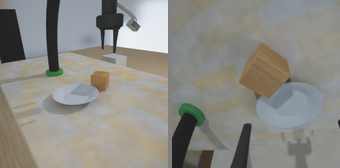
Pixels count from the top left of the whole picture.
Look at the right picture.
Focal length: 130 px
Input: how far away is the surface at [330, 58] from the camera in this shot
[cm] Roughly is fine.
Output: 21 cm
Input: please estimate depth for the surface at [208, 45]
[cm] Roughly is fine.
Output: 23 cm
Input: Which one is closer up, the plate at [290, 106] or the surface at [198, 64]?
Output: The surface at [198, 64]
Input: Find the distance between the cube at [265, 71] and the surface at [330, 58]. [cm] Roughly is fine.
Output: 14 cm
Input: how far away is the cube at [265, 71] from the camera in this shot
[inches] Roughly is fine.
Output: 7 in
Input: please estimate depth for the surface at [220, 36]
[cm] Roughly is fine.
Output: 21 cm
